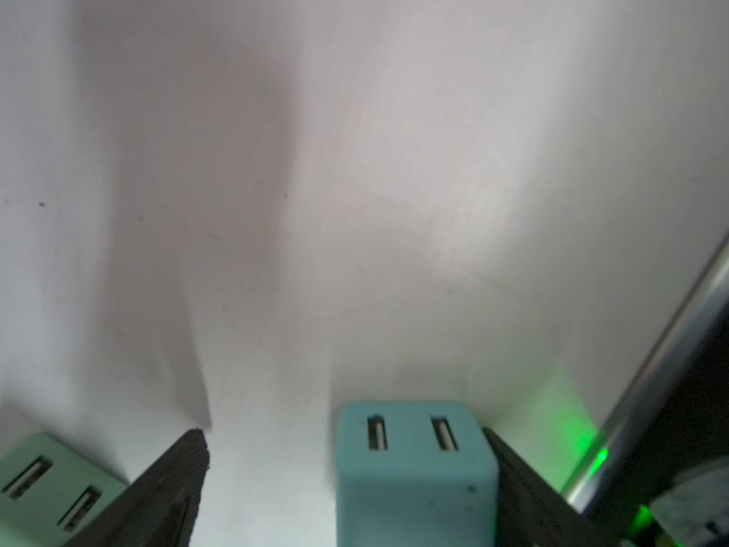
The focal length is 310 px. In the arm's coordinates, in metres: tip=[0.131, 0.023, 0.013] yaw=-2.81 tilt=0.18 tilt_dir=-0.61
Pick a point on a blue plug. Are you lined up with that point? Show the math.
Blue plug: at (415, 473)
Spot straight below the gripper: (336, 444)
Offset right in the image ~ 0.021 m
Offset up in the image ~ 0.011 m (measured parallel to the ground, though from here the point appears below the landing spot)
Image right, in the arm's axes = (cos(yaw), sin(yaw)) = (cos(-2.81), sin(-2.81)) = (-0.946, -0.326)
Image up, in the arm's axes = (-sin(yaw), cos(yaw)) = (0.326, -0.946)
Move = offset right * image right + offset up * image up = 0.021 * (-0.946, -0.326) + 0.011 * (0.326, -0.946) = (-0.016, -0.017) m
Target = tip + move = (0.131, 0.023) + (-0.016, -0.017) = (0.115, 0.006) m
Distance to move = sqrt((-0.016)**2 + (-0.017)**2) = 0.023 m
Lined up (within 0.02 m)? 0.023 >= 0.02, so no
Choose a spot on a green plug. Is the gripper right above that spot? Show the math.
Green plug: at (23, 492)
Spot straight below the gripper: (336, 444)
Offset right in the image ~ -0.095 m
Offset up in the image ~ -0.013 m
Image right, in the arm's axes = (cos(yaw), sin(yaw)) = (cos(-2.81), sin(-2.81)) = (-0.946, -0.326)
Image up, in the arm's axes = (-sin(yaw), cos(yaw)) = (0.326, -0.946)
Move = offset right * image right + offset up * image up = -0.095 * (-0.946, -0.326) + (-0.013) * (0.326, -0.946) = (0.086, 0.043) m
Target = tip + move = (0.131, 0.023) + (0.086, 0.043) = (0.217, 0.066) m
Distance to move = sqrt(0.086**2 + 0.043**2) = 0.096 m
Lined up (within 0.02 m)? 0.096 >= 0.02, so no
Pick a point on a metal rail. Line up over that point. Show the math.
Metal rail: at (684, 341)
Spot straight below the gripper: (336, 444)
Offset right in the image ~ 0.094 m
Offset up in the image ~ 0.034 m
Image right, in the arm's axes = (cos(yaw), sin(yaw)) = (cos(-2.81), sin(-2.81)) = (-0.946, -0.326)
Image up, in the arm's axes = (-sin(yaw), cos(yaw)) = (0.326, -0.946)
Move = offset right * image right + offset up * image up = 0.094 * (-0.946, -0.326) + 0.034 * (0.326, -0.946) = (-0.078, -0.063) m
Target = tip + move = (0.131, 0.023) + (-0.078, -0.063) = (0.053, -0.040) m
Distance to move = sqrt((-0.078)**2 + (-0.063)**2) = 0.100 m
Lined up already (within 0.02 m)? 0.100 >= 0.02, so no
